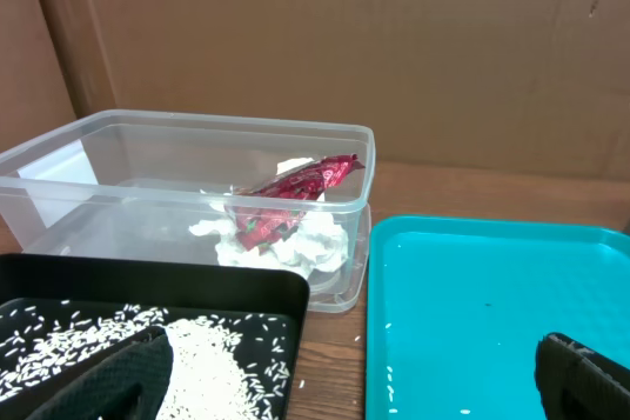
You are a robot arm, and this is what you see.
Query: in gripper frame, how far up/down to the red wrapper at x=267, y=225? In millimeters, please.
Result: down by 64
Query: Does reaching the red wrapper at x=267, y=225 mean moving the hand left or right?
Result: left
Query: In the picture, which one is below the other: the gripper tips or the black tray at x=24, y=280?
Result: the gripper tips
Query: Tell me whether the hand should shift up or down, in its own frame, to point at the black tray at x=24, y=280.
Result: down
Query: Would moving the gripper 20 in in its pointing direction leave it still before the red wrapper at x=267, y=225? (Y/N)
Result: N
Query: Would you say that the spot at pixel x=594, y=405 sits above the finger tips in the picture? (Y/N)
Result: N
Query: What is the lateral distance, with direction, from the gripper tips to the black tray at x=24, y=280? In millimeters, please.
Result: left by 275
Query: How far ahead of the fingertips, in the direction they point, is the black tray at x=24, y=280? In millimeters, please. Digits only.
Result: 185
